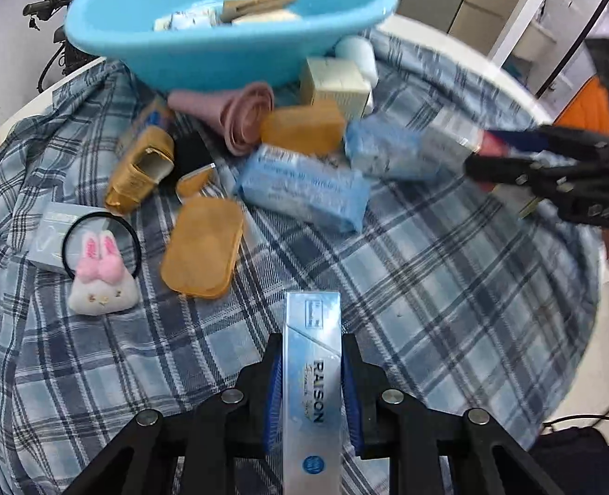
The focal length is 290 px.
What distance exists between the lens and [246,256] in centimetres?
17.1

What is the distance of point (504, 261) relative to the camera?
0.198m

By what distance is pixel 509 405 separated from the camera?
0.485 feet

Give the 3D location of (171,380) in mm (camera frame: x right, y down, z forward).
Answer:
(-77, 74, 137)

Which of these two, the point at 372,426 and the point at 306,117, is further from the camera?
the point at 306,117

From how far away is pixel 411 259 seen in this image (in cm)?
18.8

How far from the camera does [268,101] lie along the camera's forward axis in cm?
18.9

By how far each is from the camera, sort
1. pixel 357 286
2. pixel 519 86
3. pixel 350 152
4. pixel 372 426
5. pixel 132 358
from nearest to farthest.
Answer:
pixel 372 426, pixel 132 358, pixel 357 286, pixel 350 152, pixel 519 86

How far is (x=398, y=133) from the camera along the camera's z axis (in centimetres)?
20.3

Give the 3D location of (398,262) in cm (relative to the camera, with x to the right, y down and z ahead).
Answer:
(6.3, 1.0, 18.6)

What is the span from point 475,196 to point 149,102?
12.47 inches

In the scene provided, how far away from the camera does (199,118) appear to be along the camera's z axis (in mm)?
173

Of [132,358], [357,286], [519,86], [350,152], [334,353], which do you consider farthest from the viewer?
[519,86]

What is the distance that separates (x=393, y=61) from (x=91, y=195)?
1.066 ft

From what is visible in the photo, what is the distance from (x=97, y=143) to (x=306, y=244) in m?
0.192

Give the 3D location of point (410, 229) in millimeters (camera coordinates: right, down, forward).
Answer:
(77, -14, 198)

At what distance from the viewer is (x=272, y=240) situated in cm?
18.2

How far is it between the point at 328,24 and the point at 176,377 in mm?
230

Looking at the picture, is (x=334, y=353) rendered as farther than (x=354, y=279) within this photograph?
No

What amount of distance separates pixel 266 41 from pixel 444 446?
198mm

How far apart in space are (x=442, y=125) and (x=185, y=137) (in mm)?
169

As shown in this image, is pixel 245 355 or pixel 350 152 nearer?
pixel 245 355

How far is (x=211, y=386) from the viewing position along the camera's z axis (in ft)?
0.461
